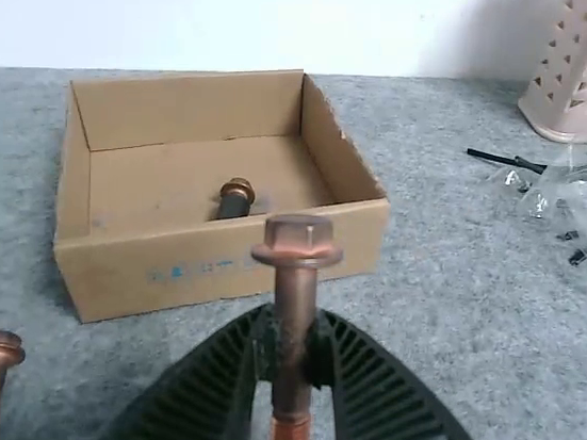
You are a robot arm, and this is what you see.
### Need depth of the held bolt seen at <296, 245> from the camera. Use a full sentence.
The range from the camera to the held bolt seen at <296, 245> is 0.111 meters.

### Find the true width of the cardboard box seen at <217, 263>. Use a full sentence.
Measured across, the cardboard box seen at <217, 263> comes to 0.153 meters.

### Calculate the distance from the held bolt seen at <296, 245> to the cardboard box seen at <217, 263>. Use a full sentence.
The distance separating the held bolt seen at <296, 245> and the cardboard box seen at <217, 263> is roughly 0.122 meters.

